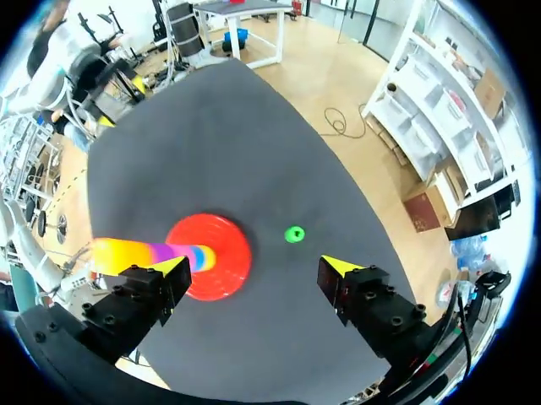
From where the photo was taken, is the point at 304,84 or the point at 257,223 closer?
the point at 257,223

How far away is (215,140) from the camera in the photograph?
1.302 ft

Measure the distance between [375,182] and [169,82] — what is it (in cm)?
210.0

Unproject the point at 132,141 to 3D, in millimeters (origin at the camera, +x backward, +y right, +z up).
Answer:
(-416, -385, 167)

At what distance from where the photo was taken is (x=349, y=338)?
0.847 feet

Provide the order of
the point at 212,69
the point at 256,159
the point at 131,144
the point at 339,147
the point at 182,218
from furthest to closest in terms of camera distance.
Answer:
the point at 339,147
the point at 212,69
the point at 131,144
the point at 256,159
the point at 182,218

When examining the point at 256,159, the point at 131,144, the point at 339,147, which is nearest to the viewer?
the point at 256,159

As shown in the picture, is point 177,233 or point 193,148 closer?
point 177,233

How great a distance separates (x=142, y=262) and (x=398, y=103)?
5.589ft

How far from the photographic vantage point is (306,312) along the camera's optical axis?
0.940 feet

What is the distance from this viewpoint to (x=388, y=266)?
297mm

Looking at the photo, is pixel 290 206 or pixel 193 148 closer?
pixel 290 206

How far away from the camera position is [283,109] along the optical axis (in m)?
0.414

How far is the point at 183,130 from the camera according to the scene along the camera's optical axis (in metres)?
0.412

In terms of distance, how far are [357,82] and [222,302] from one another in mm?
2227

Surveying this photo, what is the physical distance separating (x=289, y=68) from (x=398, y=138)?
128.9 cm

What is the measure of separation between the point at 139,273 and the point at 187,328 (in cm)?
34.2

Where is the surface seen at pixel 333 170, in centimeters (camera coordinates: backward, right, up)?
(-36.4, 15.8, 5.9)

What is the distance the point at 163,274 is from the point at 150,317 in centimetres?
2.5

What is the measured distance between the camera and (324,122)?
1310 mm

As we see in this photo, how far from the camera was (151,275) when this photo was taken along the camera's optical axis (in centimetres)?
6.5

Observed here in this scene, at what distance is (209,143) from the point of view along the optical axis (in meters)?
0.395

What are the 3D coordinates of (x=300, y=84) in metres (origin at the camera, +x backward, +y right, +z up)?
(-1.443, 0.381, 1.080)
